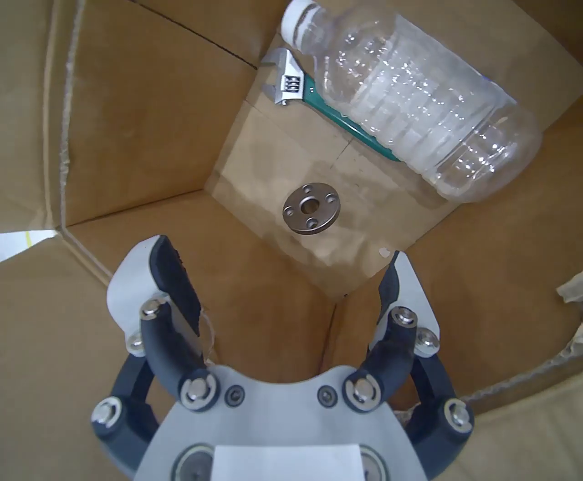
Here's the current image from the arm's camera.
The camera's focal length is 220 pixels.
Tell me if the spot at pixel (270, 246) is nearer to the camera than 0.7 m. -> yes
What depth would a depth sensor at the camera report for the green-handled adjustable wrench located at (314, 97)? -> 0.192 m
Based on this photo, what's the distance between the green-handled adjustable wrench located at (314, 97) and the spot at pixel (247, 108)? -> 0.075 m
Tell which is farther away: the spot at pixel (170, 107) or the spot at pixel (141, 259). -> the spot at pixel (170, 107)
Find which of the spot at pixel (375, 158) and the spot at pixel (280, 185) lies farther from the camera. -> the spot at pixel (280, 185)
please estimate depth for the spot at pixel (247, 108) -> 0.224 m
